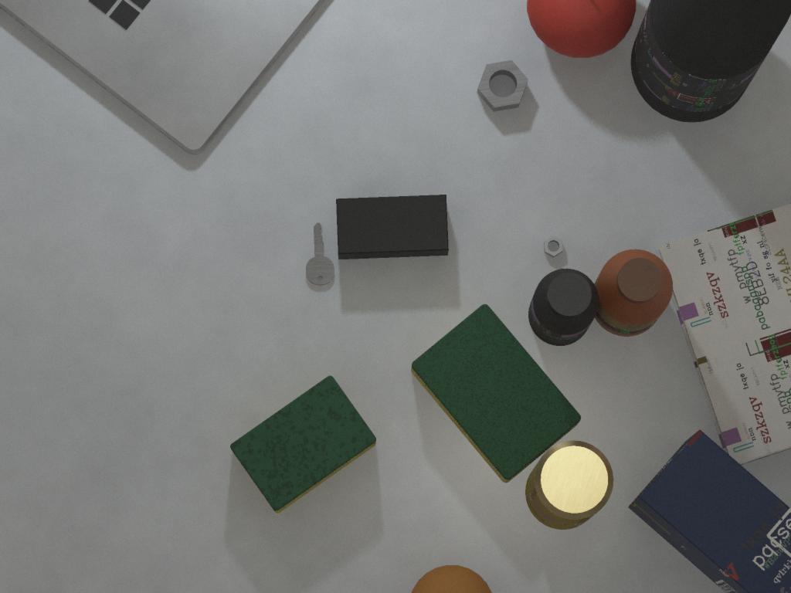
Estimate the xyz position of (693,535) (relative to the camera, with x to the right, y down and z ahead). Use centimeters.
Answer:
(20.2, 16.2, 204.4)

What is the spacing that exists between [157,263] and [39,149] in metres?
0.12

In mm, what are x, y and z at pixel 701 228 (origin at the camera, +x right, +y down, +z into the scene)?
(220, -49, 2173)

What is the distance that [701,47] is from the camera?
76.86 inches

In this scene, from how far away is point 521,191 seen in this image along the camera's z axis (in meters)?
2.18

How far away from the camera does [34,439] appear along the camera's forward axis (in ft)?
7.05

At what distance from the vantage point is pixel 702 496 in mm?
2048

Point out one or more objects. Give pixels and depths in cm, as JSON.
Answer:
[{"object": "nut", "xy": [510, 72], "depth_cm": 217.1}]

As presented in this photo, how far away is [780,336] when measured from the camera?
2.14 metres

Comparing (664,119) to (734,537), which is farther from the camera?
(664,119)

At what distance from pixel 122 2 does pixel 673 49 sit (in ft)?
1.39

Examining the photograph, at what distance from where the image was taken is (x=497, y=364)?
6.966 feet

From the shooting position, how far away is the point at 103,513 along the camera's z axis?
2.14m

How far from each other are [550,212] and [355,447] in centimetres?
22.5

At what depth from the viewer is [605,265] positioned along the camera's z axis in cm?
209.0

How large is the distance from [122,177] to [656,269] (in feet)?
1.31

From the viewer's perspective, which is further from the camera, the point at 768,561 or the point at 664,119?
the point at 664,119
